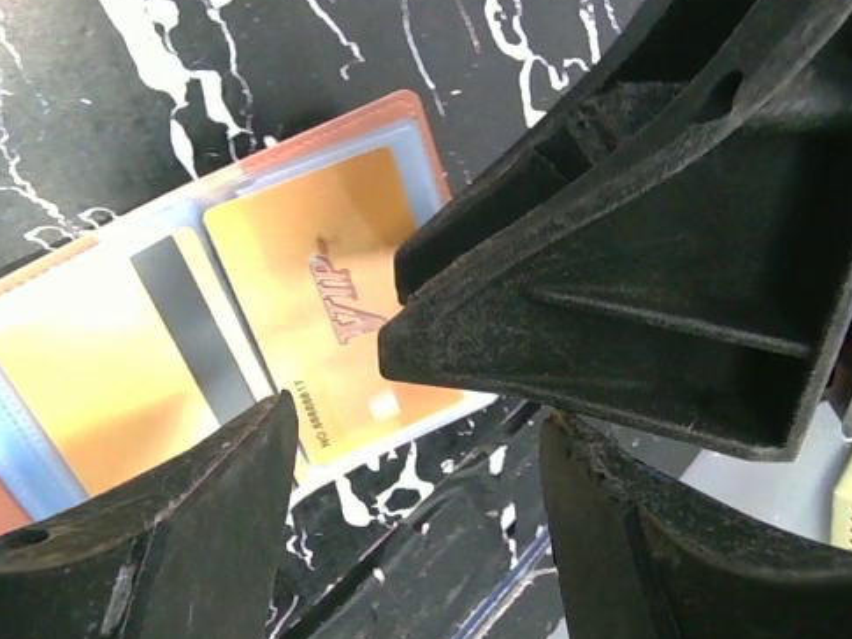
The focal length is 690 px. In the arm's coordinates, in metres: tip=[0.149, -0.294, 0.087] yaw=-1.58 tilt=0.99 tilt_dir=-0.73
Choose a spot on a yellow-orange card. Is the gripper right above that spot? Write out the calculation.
Yellow-orange card: at (304, 244)
Going straight down, the gripper lands at: (262, 367)
Gap right in the image ≈ 0.013 m
Gap up in the image ≈ 0.034 m
Image right, in the arm's axes = (cos(yaw), sin(yaw)) = (cos(-1.58), sin(-1.58)) = (-0.009, -1.000)
Image up, in the arm's axes = (-sin(yaw), cos(yaw)) = (1.000, -0.009)
Move = gap right · image right + gap up · image up = 0.013 · (-0.009, -1.000) + 0.034 · (1.000, -0.009) = (0.034, -0.013) m
Target = tip + move = (0.149, -0.294) + (0.034, -0.013) = (0.183, -0.307) m
Length of the move = √(0.034² + (-0.013)²) = 0.036 m
Lined up (within 0.02 m)? 0.036 ≥ 0.02, so no
